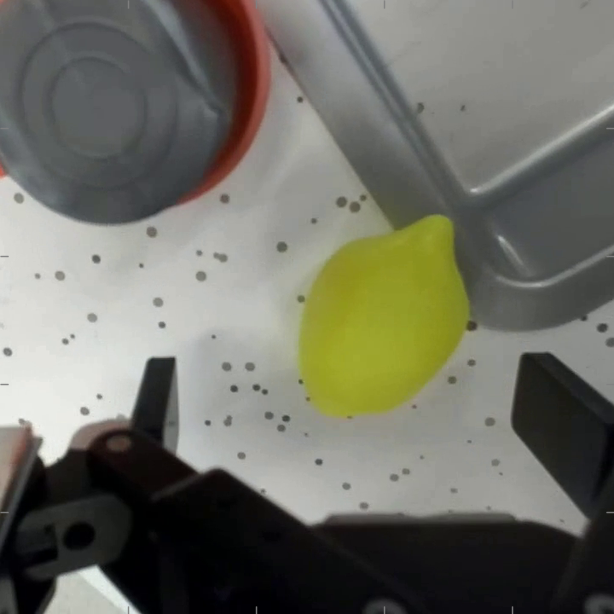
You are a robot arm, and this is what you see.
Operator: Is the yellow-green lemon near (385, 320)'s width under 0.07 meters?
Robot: Yes.
